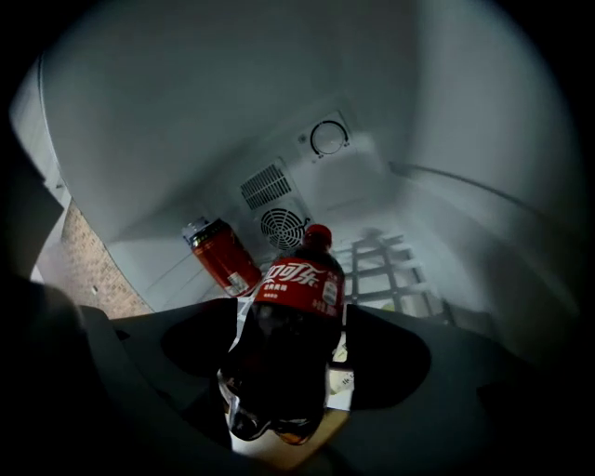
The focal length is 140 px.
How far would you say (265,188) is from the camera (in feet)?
0.76

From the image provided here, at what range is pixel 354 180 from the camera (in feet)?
0.60

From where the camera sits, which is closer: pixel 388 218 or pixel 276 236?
pixel 388 218

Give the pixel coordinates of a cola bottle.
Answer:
(285, 344)

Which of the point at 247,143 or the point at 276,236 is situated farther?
the point at 276,236

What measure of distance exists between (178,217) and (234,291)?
19.5 cm

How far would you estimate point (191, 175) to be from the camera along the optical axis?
0.17 m

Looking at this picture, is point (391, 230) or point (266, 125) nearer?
point (266, 125)

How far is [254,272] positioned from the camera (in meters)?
0.20

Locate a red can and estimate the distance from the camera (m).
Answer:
(221, 256), 0.179 m

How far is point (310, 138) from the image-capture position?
0.573 ft

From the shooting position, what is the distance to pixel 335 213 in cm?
21.9

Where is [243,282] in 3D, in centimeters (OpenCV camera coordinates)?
(-7.8, 7.0, 19.3)

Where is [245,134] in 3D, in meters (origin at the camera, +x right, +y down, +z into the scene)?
(-0.064, -0.128, 0.151)

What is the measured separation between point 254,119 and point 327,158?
0.11 metres

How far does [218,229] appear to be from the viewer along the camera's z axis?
0.18 m

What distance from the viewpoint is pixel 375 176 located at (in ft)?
0.54

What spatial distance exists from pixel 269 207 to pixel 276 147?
102 mm

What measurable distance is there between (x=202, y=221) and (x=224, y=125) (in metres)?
0.17
